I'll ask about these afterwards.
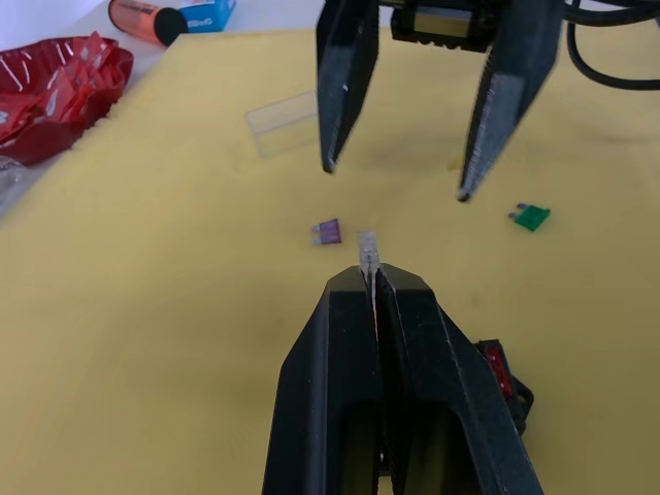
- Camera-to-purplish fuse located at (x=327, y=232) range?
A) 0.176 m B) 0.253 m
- B)
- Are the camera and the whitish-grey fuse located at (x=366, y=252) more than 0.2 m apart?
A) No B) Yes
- A)
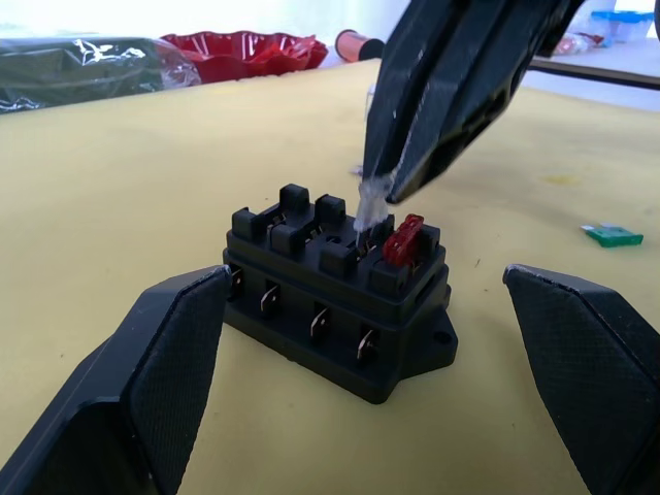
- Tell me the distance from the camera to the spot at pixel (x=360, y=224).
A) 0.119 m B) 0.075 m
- A)
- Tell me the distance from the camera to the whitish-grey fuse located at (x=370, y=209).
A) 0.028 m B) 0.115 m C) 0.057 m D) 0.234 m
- B)
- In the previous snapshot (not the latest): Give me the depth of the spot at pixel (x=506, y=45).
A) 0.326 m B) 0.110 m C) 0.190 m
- B)
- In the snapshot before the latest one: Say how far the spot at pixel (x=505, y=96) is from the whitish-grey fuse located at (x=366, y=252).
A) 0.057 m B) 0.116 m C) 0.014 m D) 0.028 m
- A)
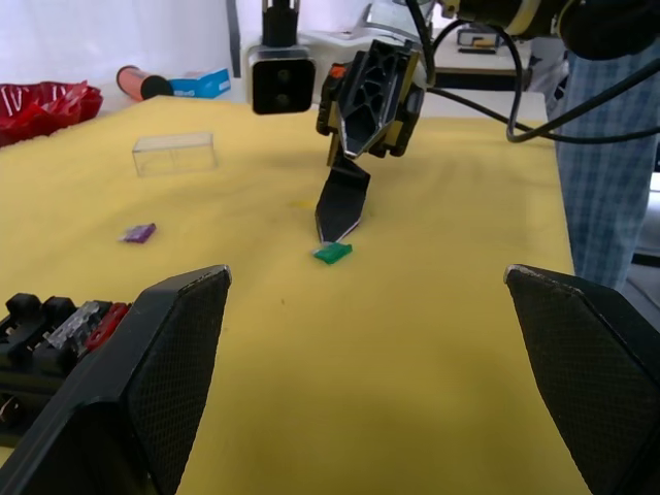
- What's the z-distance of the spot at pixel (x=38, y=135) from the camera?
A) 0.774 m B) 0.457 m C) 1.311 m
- B)
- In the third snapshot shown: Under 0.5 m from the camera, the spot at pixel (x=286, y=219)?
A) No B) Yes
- B)
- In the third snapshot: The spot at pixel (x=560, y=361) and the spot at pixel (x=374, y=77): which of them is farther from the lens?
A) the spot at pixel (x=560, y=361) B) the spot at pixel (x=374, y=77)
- B)
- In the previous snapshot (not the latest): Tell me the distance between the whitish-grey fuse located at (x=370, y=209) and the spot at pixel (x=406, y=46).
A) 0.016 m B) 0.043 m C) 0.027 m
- B)
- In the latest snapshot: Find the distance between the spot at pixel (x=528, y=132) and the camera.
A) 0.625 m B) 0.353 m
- B)
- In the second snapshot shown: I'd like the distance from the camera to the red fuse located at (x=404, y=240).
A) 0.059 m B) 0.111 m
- B)
